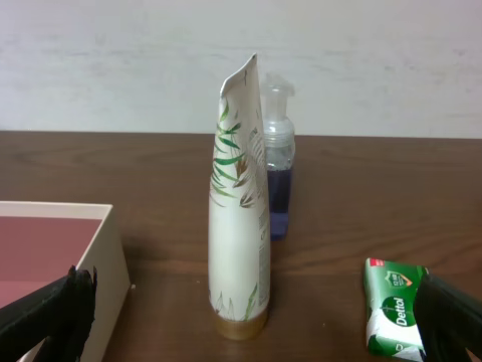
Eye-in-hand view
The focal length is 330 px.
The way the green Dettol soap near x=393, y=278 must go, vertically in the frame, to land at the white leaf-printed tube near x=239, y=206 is up.
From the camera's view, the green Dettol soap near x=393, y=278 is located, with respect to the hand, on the right.
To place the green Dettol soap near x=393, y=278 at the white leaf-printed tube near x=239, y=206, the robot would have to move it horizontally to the left in the image.
